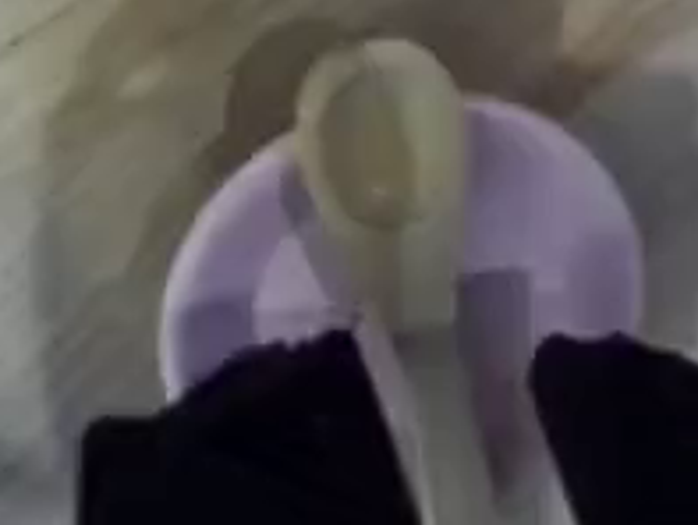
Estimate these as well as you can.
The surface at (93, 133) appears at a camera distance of 7.7 inches.
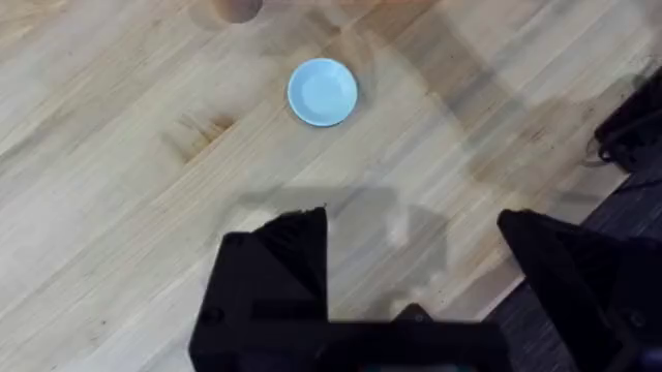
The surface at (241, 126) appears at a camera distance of 16.9 inches.
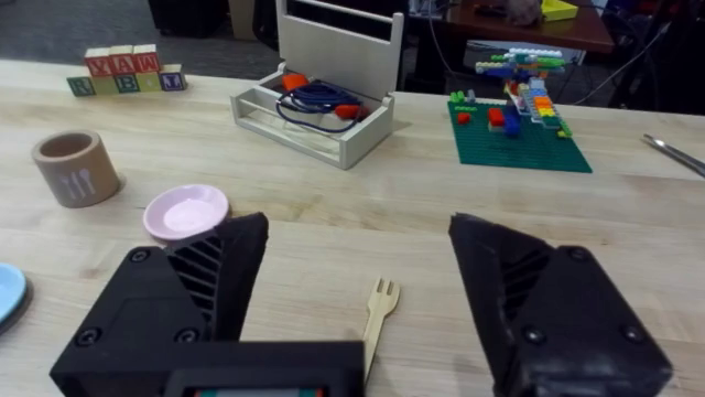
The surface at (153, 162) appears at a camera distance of 18.5 inches.
